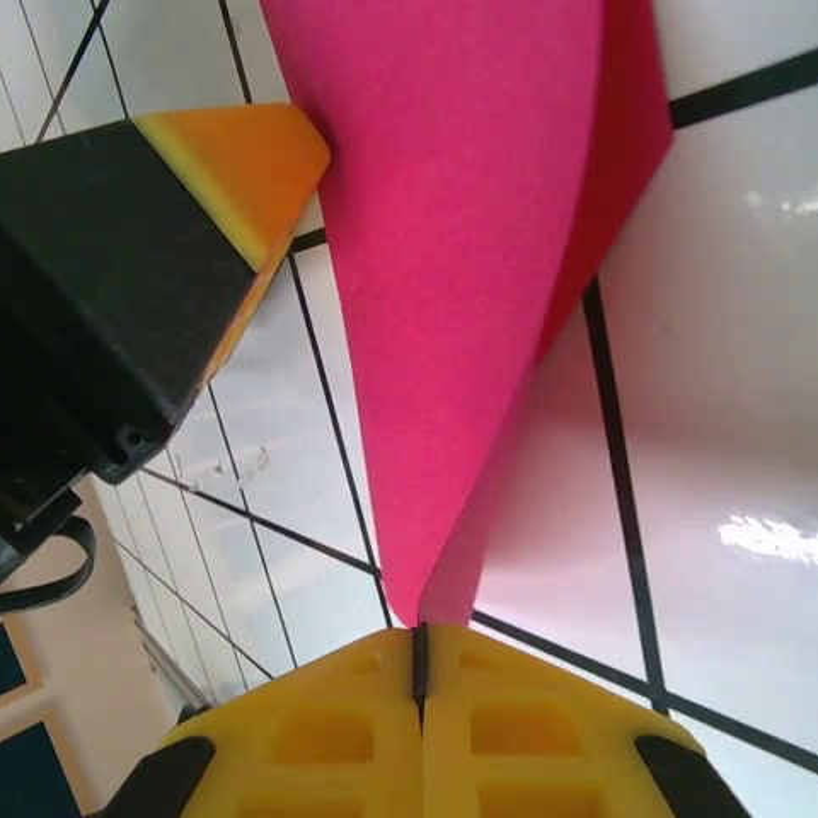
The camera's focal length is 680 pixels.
Q: in the gripper frame, how should the end effector translate to align with the paper at (442, 256), in meters? Format: JSON Count right and down as positive. -> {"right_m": 0.00, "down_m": -0.04}
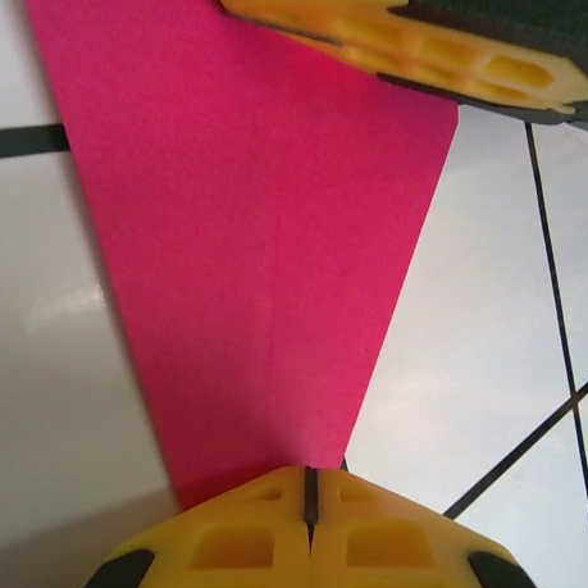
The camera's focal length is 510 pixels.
Q: in the gripper frame, how should the end effector translate to align with the pink wedge at (268, 256), in meters? Format: JSON Use signs: + is right and down. -> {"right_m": -0.01, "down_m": -0.04}
